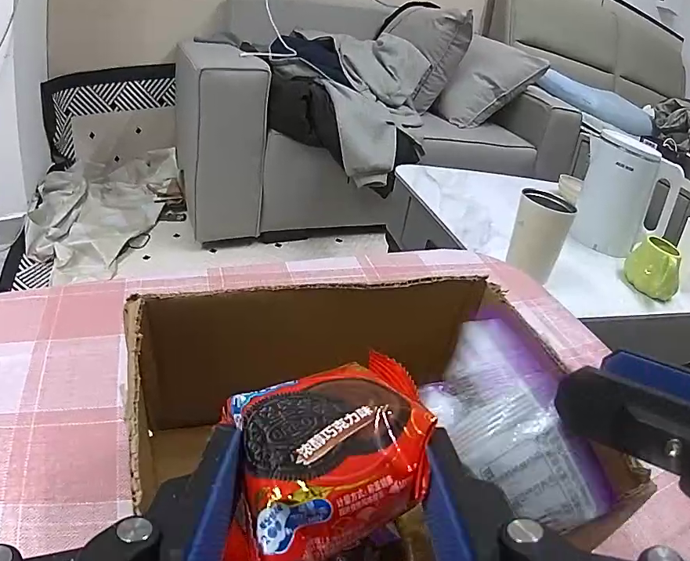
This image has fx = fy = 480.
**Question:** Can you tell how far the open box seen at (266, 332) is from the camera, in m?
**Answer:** Estimated at 0.312 m.

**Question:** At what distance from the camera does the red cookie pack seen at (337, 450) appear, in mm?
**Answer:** I'd say 117 mm.

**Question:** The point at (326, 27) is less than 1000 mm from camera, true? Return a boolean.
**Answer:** false

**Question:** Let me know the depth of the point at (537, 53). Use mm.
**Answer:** Somewhere near 2408 mm.

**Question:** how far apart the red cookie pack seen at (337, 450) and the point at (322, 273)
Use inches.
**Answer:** Roughly 18.6 in in a straight line.

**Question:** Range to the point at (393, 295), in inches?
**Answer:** Roughly 13.0 in from the viewpoint.

